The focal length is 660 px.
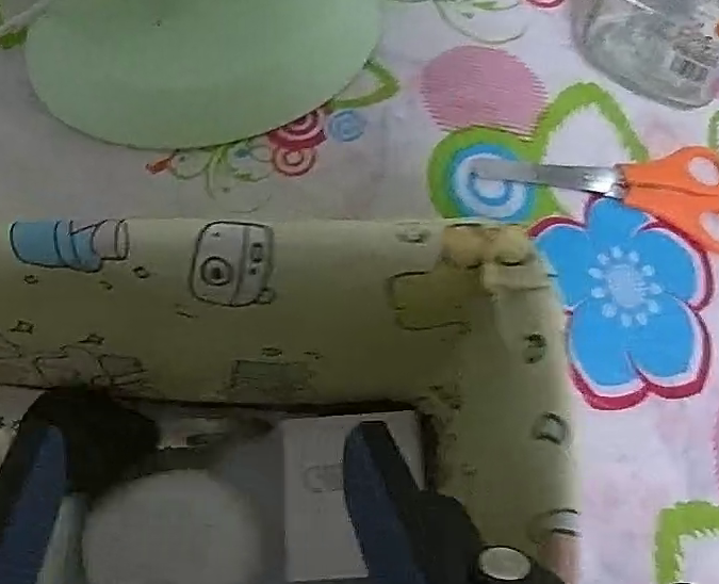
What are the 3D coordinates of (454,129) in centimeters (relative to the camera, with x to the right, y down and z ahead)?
(4.2, -6.7, 26.8)

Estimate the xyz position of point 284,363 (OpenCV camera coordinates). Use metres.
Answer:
(-0.018, 0.018, 0.162)

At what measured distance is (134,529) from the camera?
0.549 feet

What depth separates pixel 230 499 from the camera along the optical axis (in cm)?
17.2

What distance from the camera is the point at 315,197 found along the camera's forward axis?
25.0cm

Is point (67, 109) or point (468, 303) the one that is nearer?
point (468, 303)

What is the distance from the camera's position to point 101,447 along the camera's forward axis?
17.1 cm

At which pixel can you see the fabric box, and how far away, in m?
[164, 277], 0.130 m

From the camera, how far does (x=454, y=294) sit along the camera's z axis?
135 mm

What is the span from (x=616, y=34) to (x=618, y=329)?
134 mm

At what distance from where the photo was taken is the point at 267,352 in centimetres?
15.6

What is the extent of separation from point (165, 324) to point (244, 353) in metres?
0.021

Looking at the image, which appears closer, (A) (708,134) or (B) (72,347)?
(B) (72,347)

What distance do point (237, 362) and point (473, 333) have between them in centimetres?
5.9

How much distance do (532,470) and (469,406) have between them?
0.124 feet

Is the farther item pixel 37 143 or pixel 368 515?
pixel 37 143

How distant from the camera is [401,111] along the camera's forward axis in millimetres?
271

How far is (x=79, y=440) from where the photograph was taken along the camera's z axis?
0.167 meters
